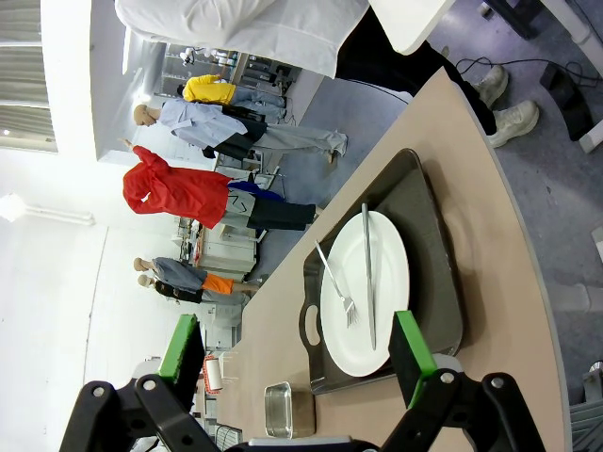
<question>How far from the camera would you say the spot at pixel 214,369 is? Round it.</question>
<answer>about 41 inches</answer>
<question>How far from the camera would you say the spot at pixel 358,62 is? Round it.</question>
<answer>about 36 inches</answer>
<question>Is the spot at pixel 588,317 farther from the camera than the spot at pixel 55,395, or is it the other way around?</question>
<answer>the spot at pixel 55,395</answer>
<question>From where the camera is, is the spot at pixel 354,62 the more distant one compared to the spot at pixel 136,348? Write 1 for yes and 0 for no.</question>
<answer>0</answer>
<question>The spot at pixel 214,369 from the spot at pixel 136,348, distance? Round it.</question>
<answer>about 182 inches</answer>
